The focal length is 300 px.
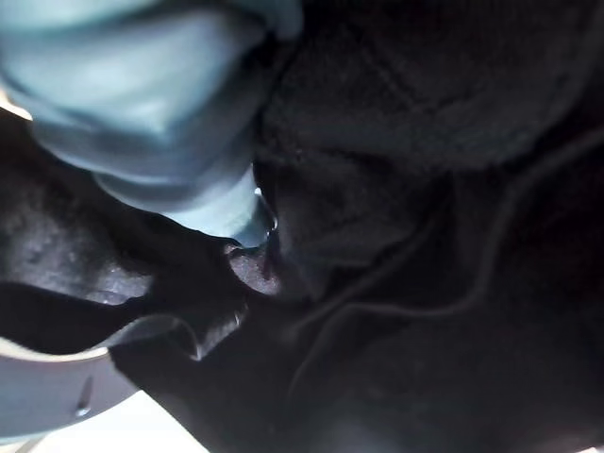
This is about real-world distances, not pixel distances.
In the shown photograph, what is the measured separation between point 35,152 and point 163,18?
3.34 inches

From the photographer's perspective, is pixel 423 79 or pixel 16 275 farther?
pixel 16 275

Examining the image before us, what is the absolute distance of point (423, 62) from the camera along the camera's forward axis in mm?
71

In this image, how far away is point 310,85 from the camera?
7.4 cm

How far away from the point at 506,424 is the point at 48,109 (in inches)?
5.63

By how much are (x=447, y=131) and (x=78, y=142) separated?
88mm

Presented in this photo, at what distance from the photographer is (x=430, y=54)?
70mm

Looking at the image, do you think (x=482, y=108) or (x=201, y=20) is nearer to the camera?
(x=201, y=20)

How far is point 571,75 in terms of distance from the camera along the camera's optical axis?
72 millimetres

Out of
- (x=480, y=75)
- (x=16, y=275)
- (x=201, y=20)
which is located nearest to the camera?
(x=201, y=20)

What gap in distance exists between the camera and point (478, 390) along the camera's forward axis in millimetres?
94

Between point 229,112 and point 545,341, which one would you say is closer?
point 229,112

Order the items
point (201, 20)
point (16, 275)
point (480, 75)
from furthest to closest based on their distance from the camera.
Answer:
point (16, 275) > point (480, 75) > point (201, 20)

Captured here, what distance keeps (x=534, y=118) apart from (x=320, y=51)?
5.9 cm

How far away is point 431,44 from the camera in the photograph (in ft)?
0.227

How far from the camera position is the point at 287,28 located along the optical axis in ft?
0.208

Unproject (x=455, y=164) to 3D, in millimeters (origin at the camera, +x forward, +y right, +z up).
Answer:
(84, 47, 21)

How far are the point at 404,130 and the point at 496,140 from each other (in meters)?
0.026

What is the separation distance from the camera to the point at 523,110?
0.077 meters

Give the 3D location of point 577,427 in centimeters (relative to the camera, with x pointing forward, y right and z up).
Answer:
(8.5, 8.5, -5.5)

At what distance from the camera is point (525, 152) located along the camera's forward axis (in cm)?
8.2

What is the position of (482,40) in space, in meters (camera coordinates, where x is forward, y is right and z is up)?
(0.068, 0.045, 0.046)
